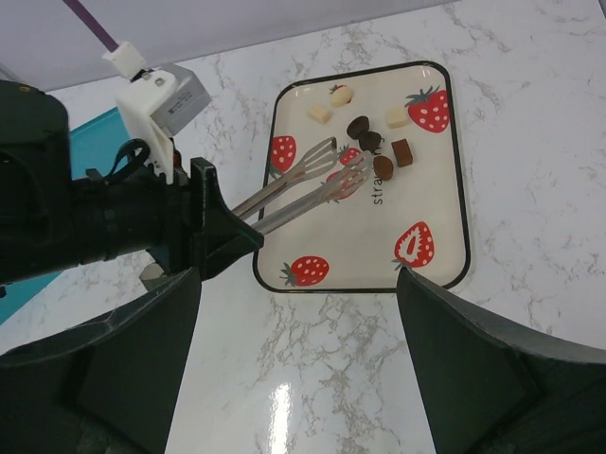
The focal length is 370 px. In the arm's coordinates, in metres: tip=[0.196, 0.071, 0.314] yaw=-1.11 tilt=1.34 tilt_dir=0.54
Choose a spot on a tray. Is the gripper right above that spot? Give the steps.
Tray: at (350, 245)
Spot straight below the gripper: (382, 362)
Offset right in the picture ≈ -0.025 m
Offset up in the picture ≈ 0.142 m
Picture right, in the arm's axes = (cos(yaw), sin(yaw)) = (cos(-1.11), sin(-1.11)) = (0.445, -0.896)
Picture up, in the arm's axes = (-sin(yaw), cos(yaw)) = (0.896, 0.445)
Move = offset right × picture right + offset up × picture up = -0.025 × (0.445, -0.896) + 0.142 × (0.896, 0.445) = (0.116, 0.086) m
Target = tip + move = (0.196, 0.071) + (0.116, 0.086) = (0.312, 0.157) m
Distance to move = √(0.116² + 0.086²) = 0.144 m
Lined up (within 0.02 m)? 0.144 ≥ 0.02, so no
